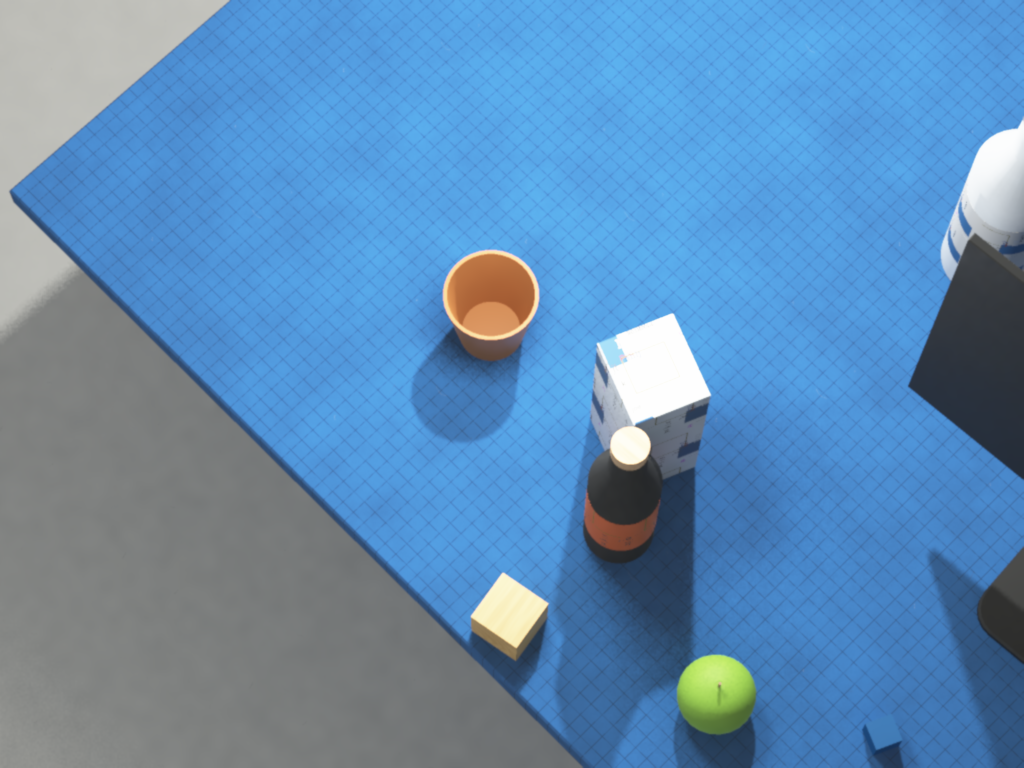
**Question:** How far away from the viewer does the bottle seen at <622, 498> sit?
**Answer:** 7.5 ft

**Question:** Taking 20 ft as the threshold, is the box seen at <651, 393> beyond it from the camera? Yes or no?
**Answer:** No

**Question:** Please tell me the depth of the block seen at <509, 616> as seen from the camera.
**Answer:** 7.8 ft

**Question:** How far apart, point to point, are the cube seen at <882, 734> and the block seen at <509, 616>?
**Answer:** 1.0 ft

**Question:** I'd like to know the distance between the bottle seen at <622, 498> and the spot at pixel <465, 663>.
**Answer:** 2.8 ft

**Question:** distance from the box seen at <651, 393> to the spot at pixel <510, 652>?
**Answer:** 0.9 ft

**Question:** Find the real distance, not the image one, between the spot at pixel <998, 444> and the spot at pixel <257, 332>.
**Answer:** 2.1 ft

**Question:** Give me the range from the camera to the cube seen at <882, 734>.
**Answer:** 7.8 ft

